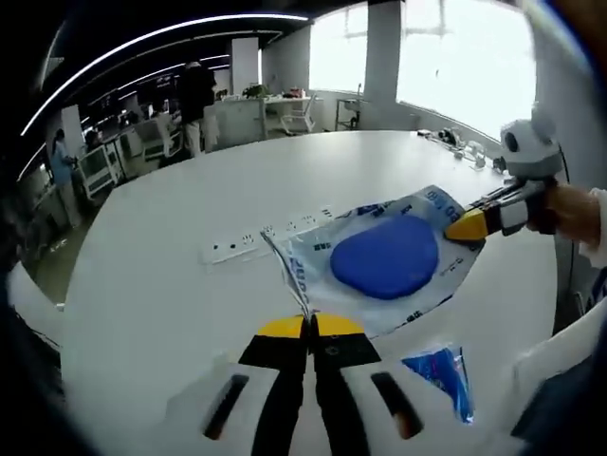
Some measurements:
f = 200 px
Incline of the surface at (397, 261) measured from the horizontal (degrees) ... 12 degrees
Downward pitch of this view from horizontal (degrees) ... 41 degrees
